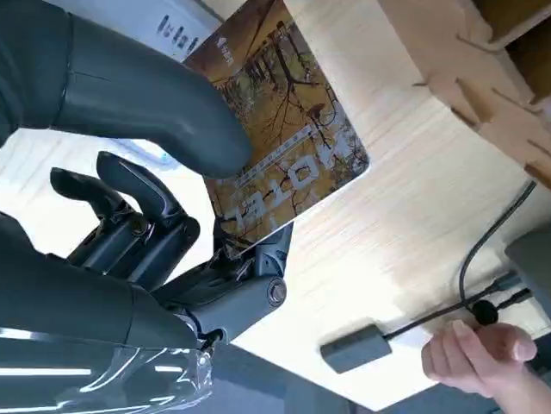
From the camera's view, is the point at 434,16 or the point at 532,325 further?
the point at 532,325

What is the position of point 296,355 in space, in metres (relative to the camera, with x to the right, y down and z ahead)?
(0.024, 0.174, 0.437)

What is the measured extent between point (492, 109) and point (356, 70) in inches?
3.57

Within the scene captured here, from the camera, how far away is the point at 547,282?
31.5cm

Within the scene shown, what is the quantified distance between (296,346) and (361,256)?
0.15 metres

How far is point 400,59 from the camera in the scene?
0.777 feet

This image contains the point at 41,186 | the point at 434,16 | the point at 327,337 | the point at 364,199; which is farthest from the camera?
the point at 327,337

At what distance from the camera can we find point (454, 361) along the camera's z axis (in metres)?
0.39

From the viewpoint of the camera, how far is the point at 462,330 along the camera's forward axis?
0.40 meters

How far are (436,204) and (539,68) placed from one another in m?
0.19

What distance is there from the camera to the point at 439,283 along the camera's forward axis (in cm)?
39.6

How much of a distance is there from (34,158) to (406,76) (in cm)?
24.1

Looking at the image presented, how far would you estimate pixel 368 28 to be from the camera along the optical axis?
221 mm

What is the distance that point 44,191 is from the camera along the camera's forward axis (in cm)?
23.6

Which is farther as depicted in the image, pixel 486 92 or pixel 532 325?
pixel 532 325

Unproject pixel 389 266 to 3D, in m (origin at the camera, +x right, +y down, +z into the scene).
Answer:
(0.108, 0.057, 0.364)

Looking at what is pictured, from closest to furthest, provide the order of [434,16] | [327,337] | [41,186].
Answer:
[434,16] < [41,186] < [327,337]

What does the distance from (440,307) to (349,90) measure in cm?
29.6

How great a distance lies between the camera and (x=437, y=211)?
1.074ft

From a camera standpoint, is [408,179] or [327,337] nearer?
[408,179]

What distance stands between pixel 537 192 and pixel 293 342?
0.904 ft

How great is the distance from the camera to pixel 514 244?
364mm

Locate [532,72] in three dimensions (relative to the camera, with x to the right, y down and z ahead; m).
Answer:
(0.093, -0.049, 0.142)
